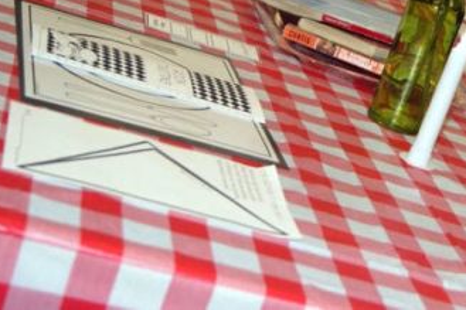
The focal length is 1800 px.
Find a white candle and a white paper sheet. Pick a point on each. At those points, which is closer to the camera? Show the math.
White candle: at (439, 105), depth ≈ 172.4 cm
White paper sheet: at (145, 169), depth ≈ 145.4 cm
Comparison: 145.4 < 172.4
Answer: white paper sheet
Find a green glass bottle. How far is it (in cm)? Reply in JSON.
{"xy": [419, 48], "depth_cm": 183.6}
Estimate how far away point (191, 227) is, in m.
1.392
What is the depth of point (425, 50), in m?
1.834
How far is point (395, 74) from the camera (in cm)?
184.0
